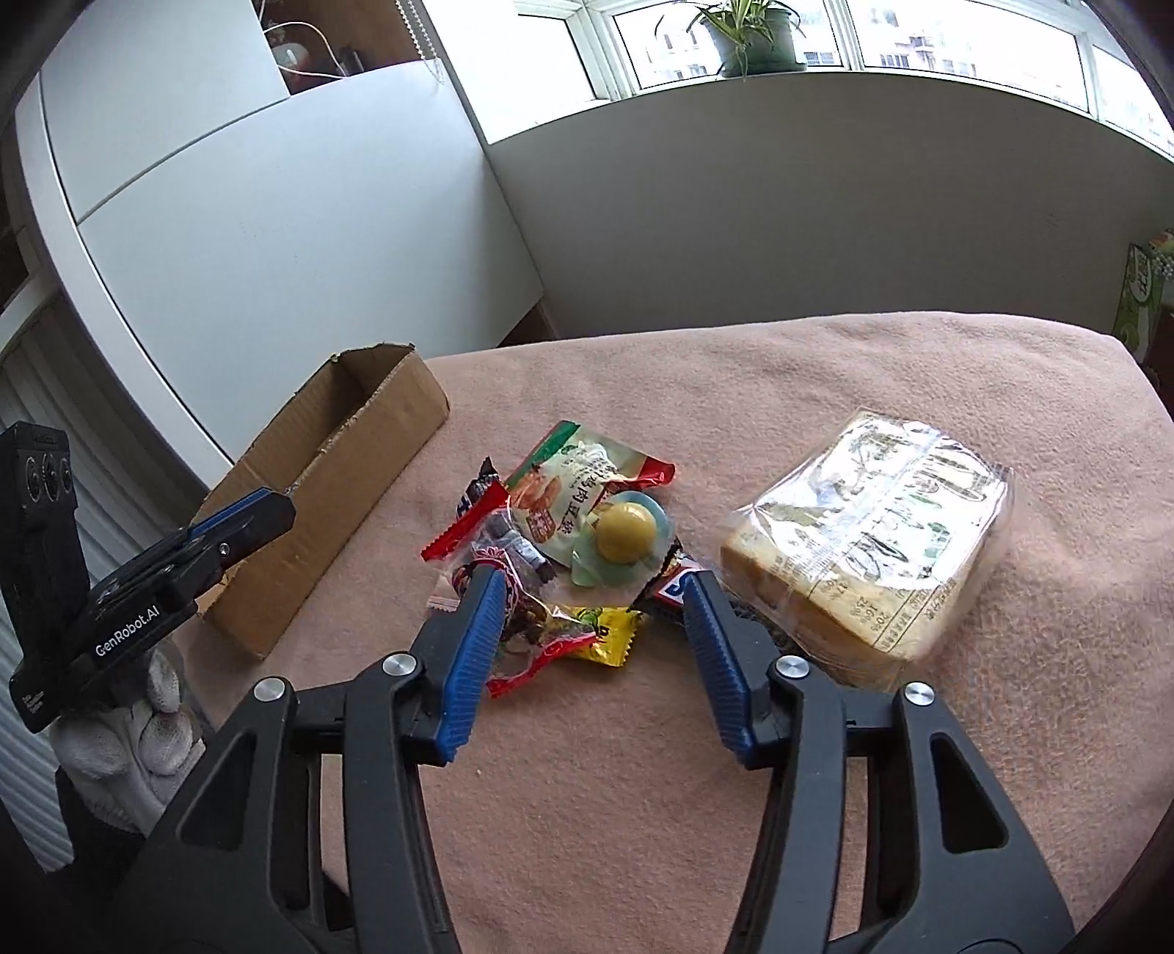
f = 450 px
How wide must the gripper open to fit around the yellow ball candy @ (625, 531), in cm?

3cm

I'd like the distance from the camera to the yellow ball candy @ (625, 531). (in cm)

20cm

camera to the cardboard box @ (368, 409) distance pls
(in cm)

28cm

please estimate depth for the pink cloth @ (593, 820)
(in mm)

131mm

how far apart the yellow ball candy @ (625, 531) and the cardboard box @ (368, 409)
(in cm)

20cm

